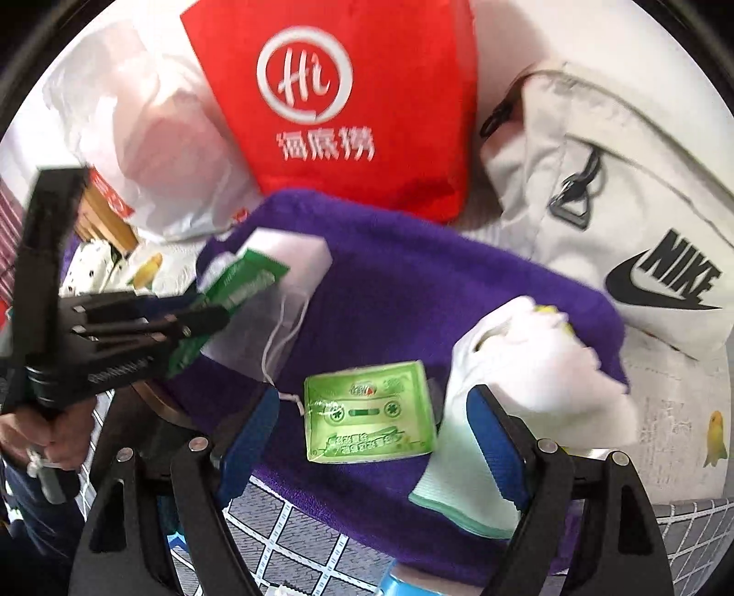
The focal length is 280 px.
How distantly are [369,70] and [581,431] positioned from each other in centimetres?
23.5

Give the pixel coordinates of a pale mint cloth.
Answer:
(459, 486)

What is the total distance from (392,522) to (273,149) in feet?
1.033

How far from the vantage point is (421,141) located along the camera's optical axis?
176mm

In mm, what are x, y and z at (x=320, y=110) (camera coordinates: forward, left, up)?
(176, 40, 156)

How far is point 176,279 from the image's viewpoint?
0.282 meters

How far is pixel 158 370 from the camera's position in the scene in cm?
11.1

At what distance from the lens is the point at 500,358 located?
12.5 centimetres

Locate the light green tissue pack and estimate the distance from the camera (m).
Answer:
(367, 413), 0.152 m

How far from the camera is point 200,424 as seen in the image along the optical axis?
0.150 m

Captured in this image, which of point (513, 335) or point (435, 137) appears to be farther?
point (435, 137)

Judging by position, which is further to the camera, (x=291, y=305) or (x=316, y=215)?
(x=316, y=215)

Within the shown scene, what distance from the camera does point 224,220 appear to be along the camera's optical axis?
0.972 feet

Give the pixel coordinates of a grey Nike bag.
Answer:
[620,206]

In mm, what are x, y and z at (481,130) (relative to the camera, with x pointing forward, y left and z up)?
(208, -101, 168)

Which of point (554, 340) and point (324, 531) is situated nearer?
point (554, 340)

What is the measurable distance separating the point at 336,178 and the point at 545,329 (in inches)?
8.19

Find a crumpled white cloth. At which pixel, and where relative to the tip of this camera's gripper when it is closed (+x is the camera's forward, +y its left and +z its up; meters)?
(537, 358), offset (-0.017, -0.074, 0.015)

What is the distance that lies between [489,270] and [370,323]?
3.86 inches

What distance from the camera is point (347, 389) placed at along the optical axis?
0.162 meters

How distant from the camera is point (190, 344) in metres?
0.159
